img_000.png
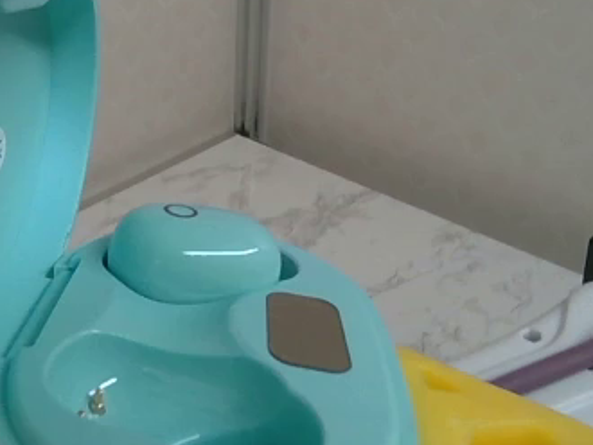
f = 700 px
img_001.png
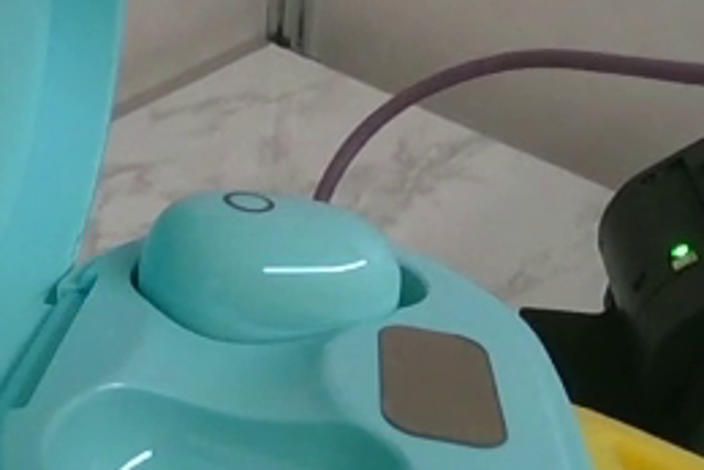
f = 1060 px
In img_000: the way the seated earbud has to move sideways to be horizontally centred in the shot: right.
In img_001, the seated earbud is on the left.
